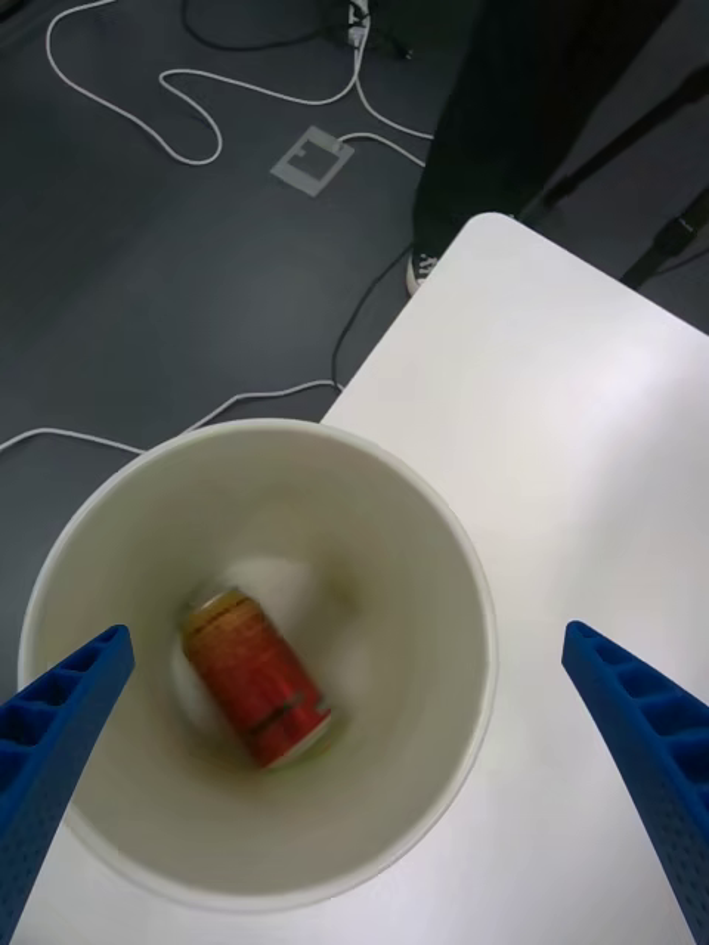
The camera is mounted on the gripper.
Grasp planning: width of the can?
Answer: roughly 56 millimeters
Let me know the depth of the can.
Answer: roughly 353 millimeters
